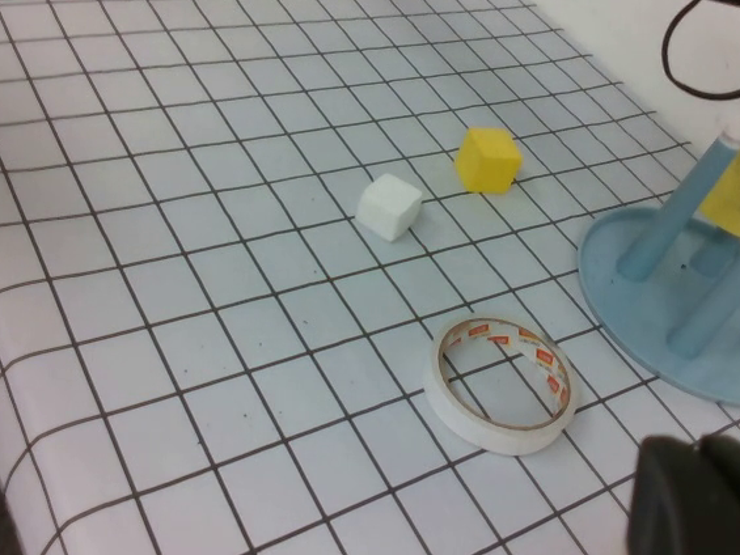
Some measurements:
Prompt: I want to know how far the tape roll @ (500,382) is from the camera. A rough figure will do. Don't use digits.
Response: Forty-eight centimetres.

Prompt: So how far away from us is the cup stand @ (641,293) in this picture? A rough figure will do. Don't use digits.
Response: Fifty-six centimetres.

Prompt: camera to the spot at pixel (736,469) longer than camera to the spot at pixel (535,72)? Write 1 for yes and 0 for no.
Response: 0

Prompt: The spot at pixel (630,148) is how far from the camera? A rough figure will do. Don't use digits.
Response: Sixty-nine centimetres.

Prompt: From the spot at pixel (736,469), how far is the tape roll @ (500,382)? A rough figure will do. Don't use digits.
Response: Thirty-eight centimetres.

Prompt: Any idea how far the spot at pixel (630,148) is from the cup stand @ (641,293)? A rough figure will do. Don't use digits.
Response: Nineteen centimetres.

